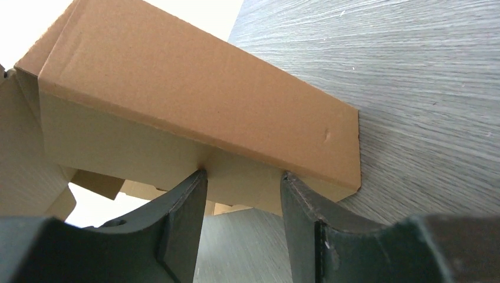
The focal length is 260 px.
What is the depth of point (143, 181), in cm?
16.3
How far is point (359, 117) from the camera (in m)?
0.188
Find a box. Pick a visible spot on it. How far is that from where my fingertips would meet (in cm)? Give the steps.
Where the fingertips would meet: pixel (241, 175), depth ~ 14.9 cm
Box: pixel (160, 104), depth ~ 11.6 cm
Forward = object depth - fingertip depth = 11.6 - 14.9 = -3.3 cm
Right of the fingertips ~ -3.6 cm
Down from the fingertips ~ -3.6 cm
Total distance = sqrt(forward**2 + right**2 + down**2) = sqrt((-3.3)**2 + (-3.6)**2 + (-3.6)**2) = 6.1 cm
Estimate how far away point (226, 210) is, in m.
0.346
